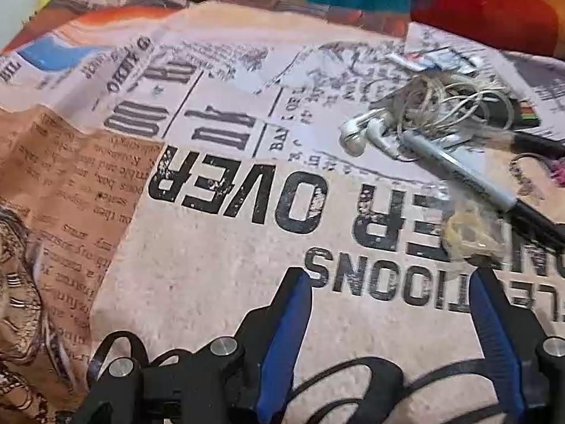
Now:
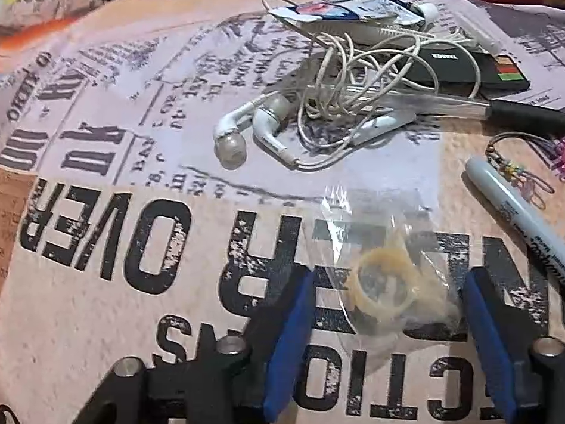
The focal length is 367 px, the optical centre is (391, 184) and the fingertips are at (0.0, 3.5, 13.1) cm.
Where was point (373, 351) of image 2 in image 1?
[450, 271]
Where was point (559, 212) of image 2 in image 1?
[552, 204]
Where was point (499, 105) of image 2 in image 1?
[520, 135]
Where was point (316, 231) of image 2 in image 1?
[414, 201]
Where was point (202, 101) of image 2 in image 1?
[323, 106]
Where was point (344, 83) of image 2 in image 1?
[435, 112]
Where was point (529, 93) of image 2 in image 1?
[539, 128]
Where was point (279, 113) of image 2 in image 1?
[386, 123]
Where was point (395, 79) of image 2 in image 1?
[466, 114]
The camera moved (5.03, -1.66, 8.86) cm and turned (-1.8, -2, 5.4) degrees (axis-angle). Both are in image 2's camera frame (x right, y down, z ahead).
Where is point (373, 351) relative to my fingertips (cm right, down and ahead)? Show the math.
Match in image 1: (450, 271)
Lens distortion: too large to triangulate
Estimated depth ≈ 11.3 cm
Right of the camera ≈ -0.6 cm
Down from the camera ≈ 5.5 cm
Offset = (right, down, depth) - fingertips = (-0.6, 5.5, 11.3) - (0.0, 3.5, 13.1) = (-0.6, 2.0, -1.8) cm
Is that point where the fingertips would close? maybe
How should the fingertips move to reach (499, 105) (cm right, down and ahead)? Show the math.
Match in image 1: (520, 135)
Lens distortion: too large to triangulate
Estimated depth ≈ 15.9 cm
Right of the camera ≈ 4.9 cm
Down from the camera ≈ -3.6 cm
Offset = (right, down, depth) - fingertips = (4.9, -3.6, 15.9) - (0.0, 3.5, 13.1) = (4.9, -7.1, 2.8) cm
Is that point where the fingertips would close? no
